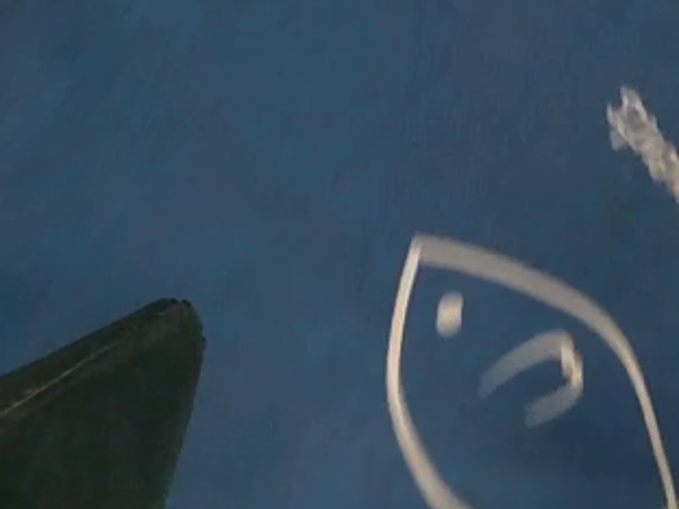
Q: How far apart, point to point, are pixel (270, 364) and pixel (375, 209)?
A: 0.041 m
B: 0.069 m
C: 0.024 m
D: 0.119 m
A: B: 0.069 m
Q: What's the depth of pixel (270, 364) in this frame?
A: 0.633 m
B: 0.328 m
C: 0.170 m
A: B: 0.328 m
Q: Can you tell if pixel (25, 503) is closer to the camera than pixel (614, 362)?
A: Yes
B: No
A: A: Yes
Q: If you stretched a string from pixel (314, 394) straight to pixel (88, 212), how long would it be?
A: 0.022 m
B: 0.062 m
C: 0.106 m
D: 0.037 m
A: C: 0.106 m
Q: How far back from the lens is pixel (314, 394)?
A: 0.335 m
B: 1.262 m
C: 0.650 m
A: A: 0.335 m
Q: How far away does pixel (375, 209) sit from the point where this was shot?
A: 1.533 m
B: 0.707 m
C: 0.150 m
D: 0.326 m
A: D: 0.326 m
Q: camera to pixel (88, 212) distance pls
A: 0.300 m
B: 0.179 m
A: A: 0.300 m
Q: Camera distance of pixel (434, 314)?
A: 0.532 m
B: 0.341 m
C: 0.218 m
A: B: 0.341 m
